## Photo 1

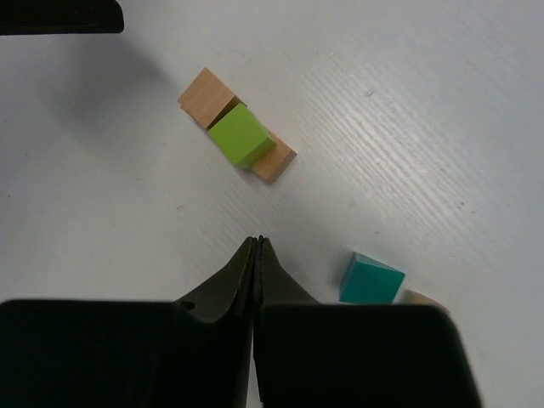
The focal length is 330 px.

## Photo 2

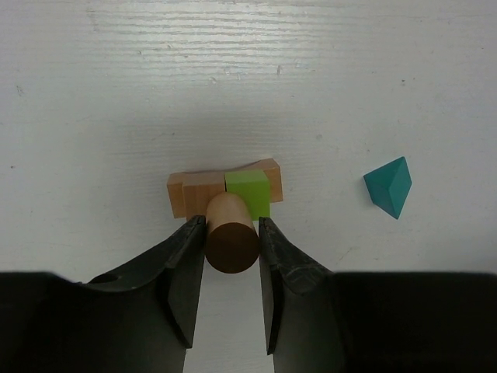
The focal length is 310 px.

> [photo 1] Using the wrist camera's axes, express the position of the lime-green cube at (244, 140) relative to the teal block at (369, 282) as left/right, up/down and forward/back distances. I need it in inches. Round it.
3in left, 3in up, 1in back
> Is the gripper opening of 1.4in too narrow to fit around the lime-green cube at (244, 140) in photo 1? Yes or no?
No
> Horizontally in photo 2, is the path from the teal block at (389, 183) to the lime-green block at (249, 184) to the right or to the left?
Left
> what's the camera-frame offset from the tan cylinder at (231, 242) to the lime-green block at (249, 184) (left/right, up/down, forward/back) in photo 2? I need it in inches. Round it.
0in right, 1in up, 2in forward
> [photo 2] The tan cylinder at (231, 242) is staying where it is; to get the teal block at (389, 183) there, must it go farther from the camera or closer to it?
Closer
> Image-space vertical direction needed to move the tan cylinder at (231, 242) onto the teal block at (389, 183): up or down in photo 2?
Up
